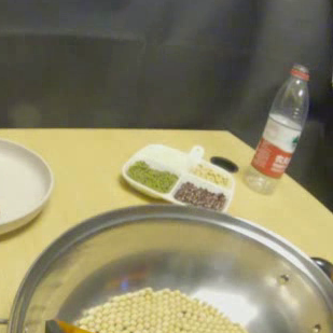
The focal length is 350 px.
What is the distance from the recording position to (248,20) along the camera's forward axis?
78.0cm

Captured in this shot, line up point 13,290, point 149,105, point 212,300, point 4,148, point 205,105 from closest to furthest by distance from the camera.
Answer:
point 13,290 < point 212,300 < point 4,148 < point 149,105 < point 205,105

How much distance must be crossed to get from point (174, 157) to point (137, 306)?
1.109 feet

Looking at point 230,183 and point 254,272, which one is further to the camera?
point 230,183

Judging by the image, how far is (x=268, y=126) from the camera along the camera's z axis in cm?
57.8

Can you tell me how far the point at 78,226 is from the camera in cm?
25.2

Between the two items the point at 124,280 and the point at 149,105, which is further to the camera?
the point at 149,105

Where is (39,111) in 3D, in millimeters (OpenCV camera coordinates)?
(-229, -116, 593)

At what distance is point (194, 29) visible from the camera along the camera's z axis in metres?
0.70

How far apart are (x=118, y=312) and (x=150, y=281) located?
0.05 meters

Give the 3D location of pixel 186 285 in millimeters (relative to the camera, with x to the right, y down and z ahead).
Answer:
(30, 123, 319)

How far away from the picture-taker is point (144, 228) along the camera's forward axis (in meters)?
0.30

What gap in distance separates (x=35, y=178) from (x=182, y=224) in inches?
8.20

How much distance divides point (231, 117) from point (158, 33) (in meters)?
0.34

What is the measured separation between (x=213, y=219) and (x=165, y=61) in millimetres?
468

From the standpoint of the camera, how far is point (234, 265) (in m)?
0.33

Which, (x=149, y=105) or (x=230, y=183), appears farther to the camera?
(x=149, y=105)

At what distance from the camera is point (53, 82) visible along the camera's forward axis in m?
0.58

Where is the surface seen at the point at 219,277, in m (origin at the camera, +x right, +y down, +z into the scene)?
(0.063, 0.117, 0.329)

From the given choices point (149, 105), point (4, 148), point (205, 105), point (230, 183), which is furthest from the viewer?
point (205, 105)

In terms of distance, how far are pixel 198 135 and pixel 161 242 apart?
471 millimetres

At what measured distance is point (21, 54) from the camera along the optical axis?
51.9cm

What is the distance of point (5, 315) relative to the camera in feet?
0.80
